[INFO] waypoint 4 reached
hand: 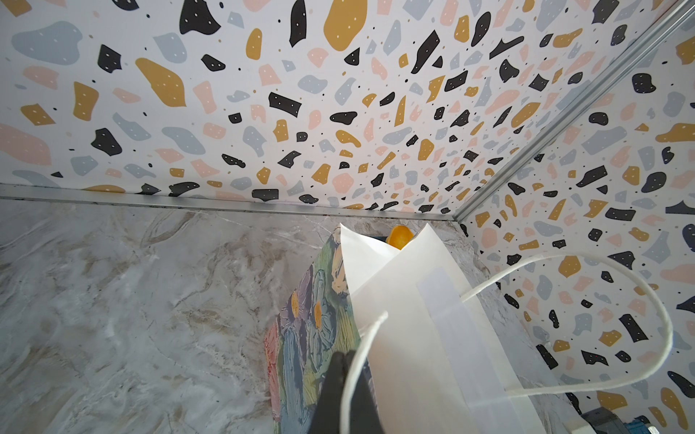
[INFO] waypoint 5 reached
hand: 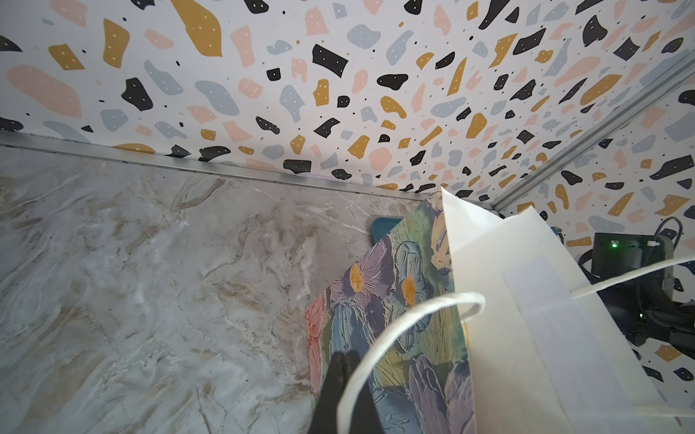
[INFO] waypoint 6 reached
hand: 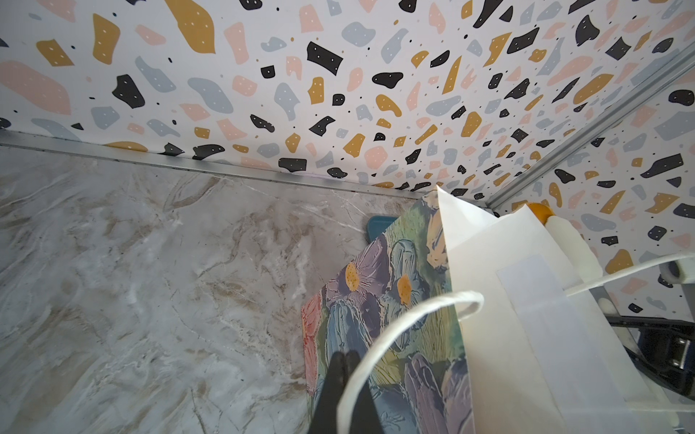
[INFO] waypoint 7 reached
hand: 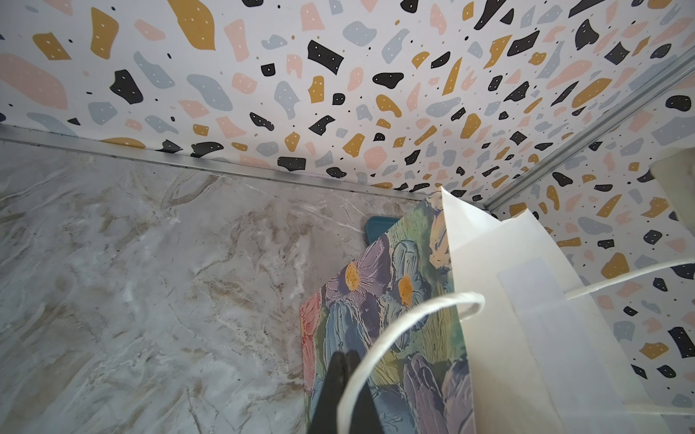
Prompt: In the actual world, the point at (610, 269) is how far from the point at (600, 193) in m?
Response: 0.174 m.

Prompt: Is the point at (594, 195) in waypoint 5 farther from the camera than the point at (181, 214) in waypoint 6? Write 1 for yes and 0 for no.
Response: 1

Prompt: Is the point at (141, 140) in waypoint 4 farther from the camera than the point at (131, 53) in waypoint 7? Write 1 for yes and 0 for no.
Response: 1

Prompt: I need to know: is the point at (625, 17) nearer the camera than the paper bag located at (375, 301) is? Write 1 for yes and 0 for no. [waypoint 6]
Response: 0

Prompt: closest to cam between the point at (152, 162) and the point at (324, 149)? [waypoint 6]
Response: The point at (152, 162).

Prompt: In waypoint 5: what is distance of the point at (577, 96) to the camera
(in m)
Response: 0.497 m.

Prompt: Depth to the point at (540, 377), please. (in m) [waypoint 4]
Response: 0.573 m.

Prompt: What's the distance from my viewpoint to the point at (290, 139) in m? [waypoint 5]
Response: 0.438 m.

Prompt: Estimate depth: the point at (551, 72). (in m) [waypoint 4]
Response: 0.512 m.

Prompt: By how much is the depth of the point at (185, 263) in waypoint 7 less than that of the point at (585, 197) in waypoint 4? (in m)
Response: 0.289 m.

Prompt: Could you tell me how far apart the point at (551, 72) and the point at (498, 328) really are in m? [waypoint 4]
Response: 0.552 m.

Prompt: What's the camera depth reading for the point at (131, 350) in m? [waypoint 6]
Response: 0.257 m.

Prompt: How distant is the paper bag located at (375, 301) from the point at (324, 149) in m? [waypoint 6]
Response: 0.351 m.

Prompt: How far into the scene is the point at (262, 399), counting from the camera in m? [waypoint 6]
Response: 0.283 m.

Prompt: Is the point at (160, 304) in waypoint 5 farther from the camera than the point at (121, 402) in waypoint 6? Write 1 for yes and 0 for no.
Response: 1

